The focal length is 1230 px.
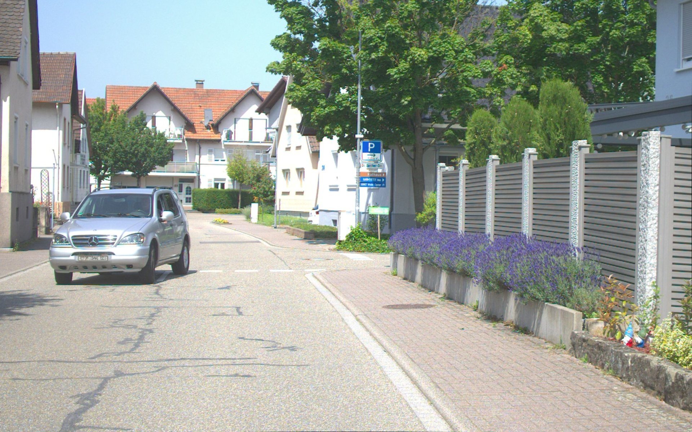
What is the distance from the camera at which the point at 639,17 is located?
43595 millimetres

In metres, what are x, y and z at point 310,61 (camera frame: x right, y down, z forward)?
(-1.03, -4.61, 38.05)

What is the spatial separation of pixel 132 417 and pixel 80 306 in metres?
9.33

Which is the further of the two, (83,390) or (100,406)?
(83,390)

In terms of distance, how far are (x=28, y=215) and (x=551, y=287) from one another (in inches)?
1045

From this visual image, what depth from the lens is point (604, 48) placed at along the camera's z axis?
3729 cm

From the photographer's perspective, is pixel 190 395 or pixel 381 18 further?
pixel 381 18

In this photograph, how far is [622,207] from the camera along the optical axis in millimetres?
12652

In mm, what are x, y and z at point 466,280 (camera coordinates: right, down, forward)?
(1758, 985, 17696)

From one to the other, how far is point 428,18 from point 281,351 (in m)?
25.1

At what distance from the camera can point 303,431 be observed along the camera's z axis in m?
8.33

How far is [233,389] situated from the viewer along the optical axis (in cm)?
1019

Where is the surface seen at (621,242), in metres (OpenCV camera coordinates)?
(2.86, 0.31, 12.70)

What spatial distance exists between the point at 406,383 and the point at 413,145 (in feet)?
98.3

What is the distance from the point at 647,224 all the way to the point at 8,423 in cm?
634

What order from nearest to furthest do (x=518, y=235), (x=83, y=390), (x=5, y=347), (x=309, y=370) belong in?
(x=83, y=390) → (x=309, y=370) → (x=5, y=347) → (x=518, y=235)

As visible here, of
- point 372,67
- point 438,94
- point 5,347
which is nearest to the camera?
point 5,347

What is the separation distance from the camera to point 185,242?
79.0 feet

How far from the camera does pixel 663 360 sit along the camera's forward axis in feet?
32.4

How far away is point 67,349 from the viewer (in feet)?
42.3

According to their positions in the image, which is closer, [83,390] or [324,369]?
[83,390]

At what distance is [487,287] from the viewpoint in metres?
14.8

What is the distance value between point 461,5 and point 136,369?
24955 mm
